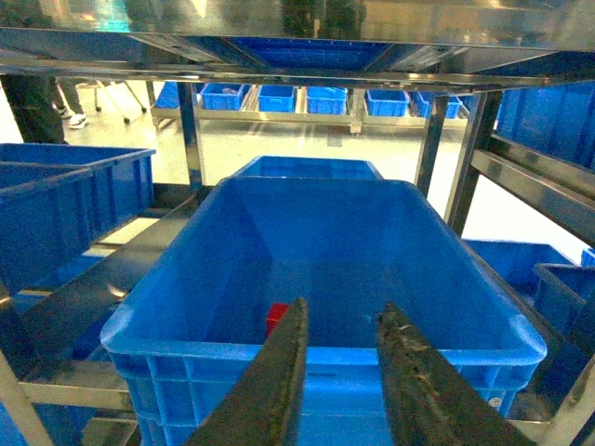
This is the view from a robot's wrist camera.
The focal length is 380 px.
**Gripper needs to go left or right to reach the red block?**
left

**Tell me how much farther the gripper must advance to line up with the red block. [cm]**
31.2

